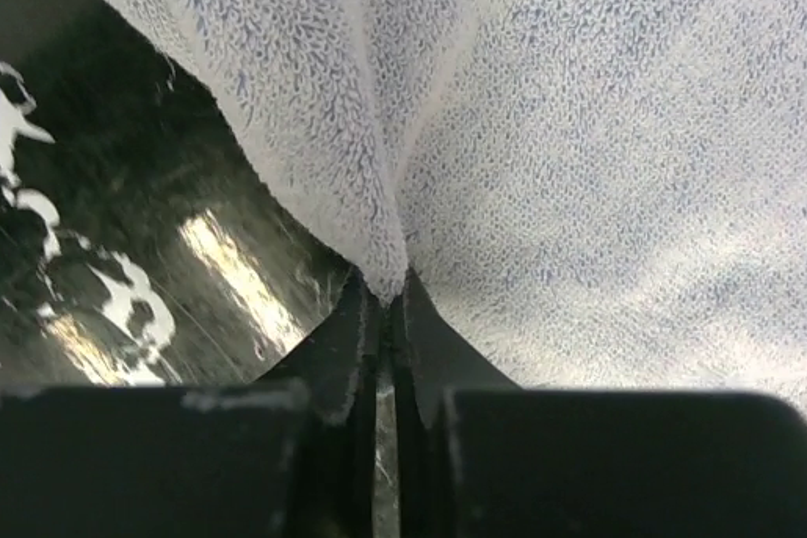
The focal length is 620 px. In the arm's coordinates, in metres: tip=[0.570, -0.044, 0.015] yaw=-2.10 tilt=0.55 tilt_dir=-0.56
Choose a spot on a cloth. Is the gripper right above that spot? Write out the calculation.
Cloth: pixel (555, 65)
Spot straight below the gripper: (386, 281)
Error right in the picture ≈ 0.036 m
Error up in the picture ≈ 0.051 m
Picture right, in the arm's axes = (cos(yaw), sin(yaw)) = (cos(-2.10), sin(-2.10)) = (-0.505, -0.863)
Picture up, in the arm's axes = (-sin(yaw), cos(yaw)) = (0.863, -0.505)
Move = error right * picture right + error up * picture up = 0.036 * (-0.505, -0.863) + 0.051 * (0.863, -0.505) = (0.026, -0.057) m
Goal = tip + move = (0.570, -0.044) + (0.026, -0.057) = (0.596, -0.101) m
Distance to move = sqrt(0.026^2 + (-0.057)^2) = 0.063 m
Lined up (within 0.02 m)? 0.063 >= 0.02, so no
